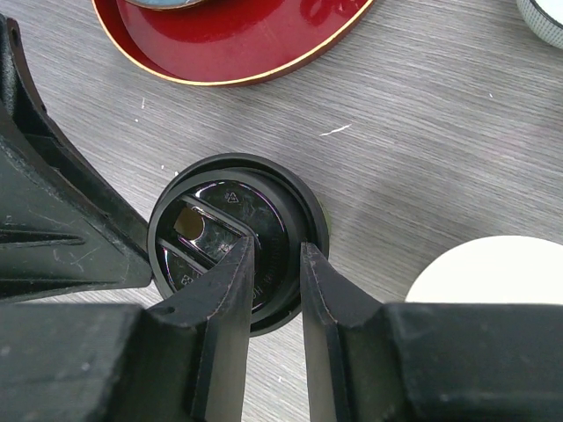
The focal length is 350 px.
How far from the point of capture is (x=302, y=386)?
267 millimetres

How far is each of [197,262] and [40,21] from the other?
0.387 m

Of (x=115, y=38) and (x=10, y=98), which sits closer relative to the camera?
(x=10, y=98)

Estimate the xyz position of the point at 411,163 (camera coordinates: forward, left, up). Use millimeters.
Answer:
(257, -96, 36)

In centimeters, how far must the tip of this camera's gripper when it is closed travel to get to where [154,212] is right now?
6.0

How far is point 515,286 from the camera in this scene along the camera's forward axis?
13.7 cm

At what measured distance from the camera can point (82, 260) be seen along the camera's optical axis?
146 millimetres

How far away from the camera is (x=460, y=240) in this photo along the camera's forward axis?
24.4 centimetres

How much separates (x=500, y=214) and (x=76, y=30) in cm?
43.2

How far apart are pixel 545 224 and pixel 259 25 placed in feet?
0.882

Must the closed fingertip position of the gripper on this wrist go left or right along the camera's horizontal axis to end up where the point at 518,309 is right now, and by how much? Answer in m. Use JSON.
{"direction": "right", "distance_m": 0.027}

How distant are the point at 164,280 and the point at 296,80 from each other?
0.202 m

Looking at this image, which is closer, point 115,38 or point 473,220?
point 473,220

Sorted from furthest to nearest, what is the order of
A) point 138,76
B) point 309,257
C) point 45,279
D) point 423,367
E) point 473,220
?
point 138,76
point 473,220
point 45,279
point 309,257
point 423,367

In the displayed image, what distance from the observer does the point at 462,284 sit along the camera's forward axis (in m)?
0.143

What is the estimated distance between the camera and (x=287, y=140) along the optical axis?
0.934ft

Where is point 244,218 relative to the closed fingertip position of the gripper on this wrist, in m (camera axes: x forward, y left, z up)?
(0.006, 0.015, 0.014)

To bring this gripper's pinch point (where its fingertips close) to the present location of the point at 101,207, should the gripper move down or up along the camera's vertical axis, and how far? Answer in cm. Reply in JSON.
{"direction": "up", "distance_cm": 2.0}

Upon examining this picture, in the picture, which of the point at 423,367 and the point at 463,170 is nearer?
the point at 423,367

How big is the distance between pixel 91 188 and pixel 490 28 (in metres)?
0.284

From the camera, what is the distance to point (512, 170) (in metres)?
0.238

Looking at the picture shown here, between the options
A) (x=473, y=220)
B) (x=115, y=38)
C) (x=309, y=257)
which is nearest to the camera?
(x=309, y=257)

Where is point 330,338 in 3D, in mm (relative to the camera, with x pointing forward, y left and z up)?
(62, -9, -23)

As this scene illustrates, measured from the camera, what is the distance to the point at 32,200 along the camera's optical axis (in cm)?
13.0

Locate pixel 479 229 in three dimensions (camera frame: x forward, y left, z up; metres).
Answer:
(0.241, -0.139, -0.014)

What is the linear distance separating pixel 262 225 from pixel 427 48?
206 mm

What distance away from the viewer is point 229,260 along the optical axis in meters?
0.116
